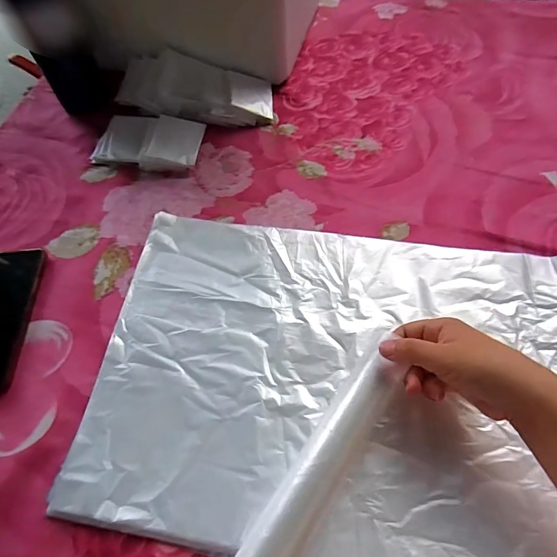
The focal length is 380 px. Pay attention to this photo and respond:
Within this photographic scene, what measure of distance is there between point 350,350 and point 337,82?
428 mm

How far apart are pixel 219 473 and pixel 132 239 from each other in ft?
0.919

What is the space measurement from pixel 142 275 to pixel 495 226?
40.3 centimetres

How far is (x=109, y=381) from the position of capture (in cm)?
36.0

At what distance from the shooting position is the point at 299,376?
35.5 cm

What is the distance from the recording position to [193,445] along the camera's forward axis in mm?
332

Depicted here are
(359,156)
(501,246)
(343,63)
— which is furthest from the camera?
(343,63)

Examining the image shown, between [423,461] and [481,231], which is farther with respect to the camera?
[481,231]

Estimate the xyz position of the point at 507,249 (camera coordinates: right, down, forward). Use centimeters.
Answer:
(25.4, -3.2, 42.0)

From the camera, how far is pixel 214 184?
0.489 meters

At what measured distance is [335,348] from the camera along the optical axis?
1.200 ft

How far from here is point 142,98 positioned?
21.00 inches

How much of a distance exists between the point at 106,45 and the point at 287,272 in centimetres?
45.1

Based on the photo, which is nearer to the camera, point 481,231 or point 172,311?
point 172,311

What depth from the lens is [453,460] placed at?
0.317 m

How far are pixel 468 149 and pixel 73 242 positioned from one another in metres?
0.516

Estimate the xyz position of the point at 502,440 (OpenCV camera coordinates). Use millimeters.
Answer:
(191, 138, 322)

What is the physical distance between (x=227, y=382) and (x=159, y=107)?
1.323 feet

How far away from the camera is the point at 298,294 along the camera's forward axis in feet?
1.298

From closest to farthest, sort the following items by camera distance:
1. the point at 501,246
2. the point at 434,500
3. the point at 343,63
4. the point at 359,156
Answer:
the point at 434,500, the point at 501,246, the point at 359,156, the point at 343,63

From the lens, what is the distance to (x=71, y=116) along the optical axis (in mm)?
572

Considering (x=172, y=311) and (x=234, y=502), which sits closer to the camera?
(x=234, y=502)

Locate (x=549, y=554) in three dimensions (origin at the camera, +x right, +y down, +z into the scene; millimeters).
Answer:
(201, 204, 279)
